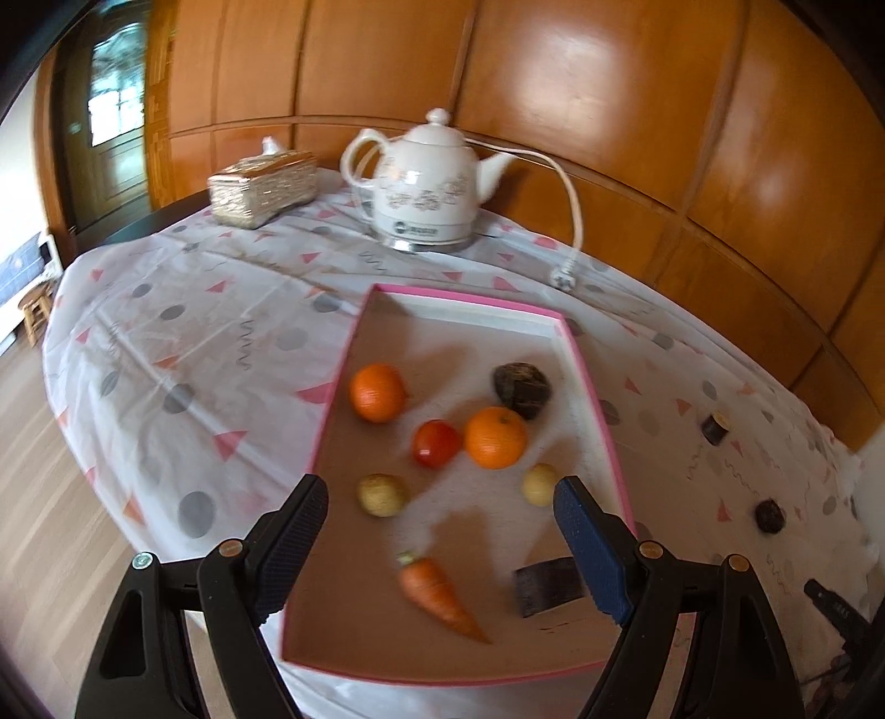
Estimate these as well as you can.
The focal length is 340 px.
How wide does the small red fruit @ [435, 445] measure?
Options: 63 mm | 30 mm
30 mm
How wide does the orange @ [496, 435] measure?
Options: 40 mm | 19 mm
40 mm
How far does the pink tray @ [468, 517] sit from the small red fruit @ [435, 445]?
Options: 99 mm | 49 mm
49 mm
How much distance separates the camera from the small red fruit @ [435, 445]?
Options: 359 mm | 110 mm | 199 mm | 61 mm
199 mm
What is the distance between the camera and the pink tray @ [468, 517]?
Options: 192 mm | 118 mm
192 mm
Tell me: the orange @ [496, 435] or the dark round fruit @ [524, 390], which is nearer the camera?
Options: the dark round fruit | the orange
the orange
